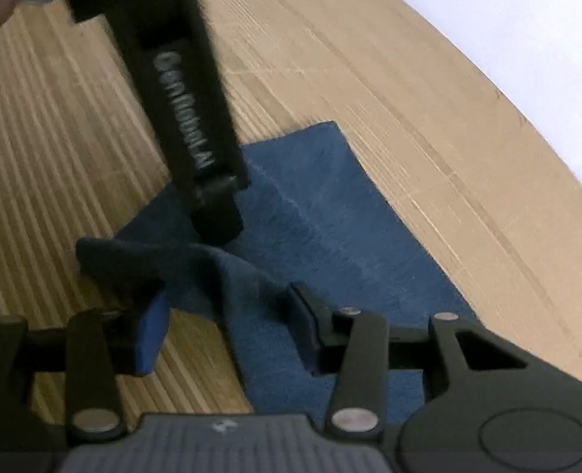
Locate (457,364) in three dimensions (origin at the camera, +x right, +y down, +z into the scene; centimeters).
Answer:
(3.3, 2.4, 7.9)

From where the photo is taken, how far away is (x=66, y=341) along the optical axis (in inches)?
3.25

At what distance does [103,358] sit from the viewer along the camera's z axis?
0.249 ft

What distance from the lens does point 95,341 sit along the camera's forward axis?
82 mm

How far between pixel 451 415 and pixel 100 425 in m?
0.054

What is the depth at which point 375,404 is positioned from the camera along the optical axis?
0.224 feet

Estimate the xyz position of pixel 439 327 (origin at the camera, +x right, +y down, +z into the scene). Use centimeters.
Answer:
(3.4, 2.0, 9.5)

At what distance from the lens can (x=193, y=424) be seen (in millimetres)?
60

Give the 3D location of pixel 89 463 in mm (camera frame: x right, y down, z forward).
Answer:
(-26, 30, 49)

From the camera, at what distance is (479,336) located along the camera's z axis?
93 millimetres

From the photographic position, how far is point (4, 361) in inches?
2.72

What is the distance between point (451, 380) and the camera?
74 millimetres

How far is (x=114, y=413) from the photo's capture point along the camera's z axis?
0.060 m
